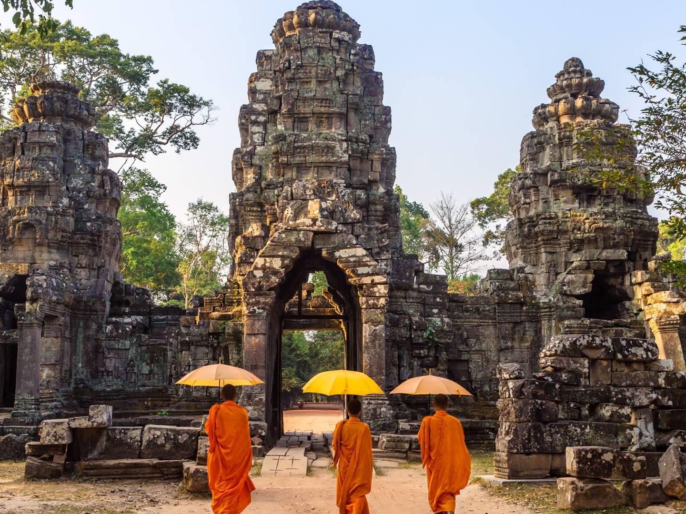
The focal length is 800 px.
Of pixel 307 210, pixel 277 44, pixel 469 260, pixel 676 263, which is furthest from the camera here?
pixel 469 260

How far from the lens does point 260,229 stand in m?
14.3

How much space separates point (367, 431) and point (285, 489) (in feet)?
7.84

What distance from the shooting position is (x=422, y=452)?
302 inches

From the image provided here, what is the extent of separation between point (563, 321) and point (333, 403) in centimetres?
2188

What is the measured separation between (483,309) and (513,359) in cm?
125

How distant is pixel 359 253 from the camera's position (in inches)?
508

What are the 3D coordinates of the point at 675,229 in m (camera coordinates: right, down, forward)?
(3.98, -0.33, 9.65)

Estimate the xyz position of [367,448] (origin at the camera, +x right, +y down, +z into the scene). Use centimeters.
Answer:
(22, 175, 726)

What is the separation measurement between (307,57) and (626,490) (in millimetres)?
12907

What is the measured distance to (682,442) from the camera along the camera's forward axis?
890 centimetres

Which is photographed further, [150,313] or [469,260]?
[469,260]

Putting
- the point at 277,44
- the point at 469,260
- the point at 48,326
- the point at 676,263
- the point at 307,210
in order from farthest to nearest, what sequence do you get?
the point at 469,260, the point at 277,44, the point at 48,326, the point at 307,210, the point at 676,263

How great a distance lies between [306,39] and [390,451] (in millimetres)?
10355

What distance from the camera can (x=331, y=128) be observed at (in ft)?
57.9

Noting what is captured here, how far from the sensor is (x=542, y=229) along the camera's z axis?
1835 centimetres

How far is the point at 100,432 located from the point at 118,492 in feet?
4.35

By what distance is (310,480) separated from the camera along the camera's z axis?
9.94 meters

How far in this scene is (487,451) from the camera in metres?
13.5

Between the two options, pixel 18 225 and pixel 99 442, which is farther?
pixel 18 225

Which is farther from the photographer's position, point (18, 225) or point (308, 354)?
point (308, 354)

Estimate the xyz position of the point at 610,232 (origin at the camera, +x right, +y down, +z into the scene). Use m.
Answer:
(6.00, -0.55, 18.04)

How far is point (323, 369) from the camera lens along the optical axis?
34990mm
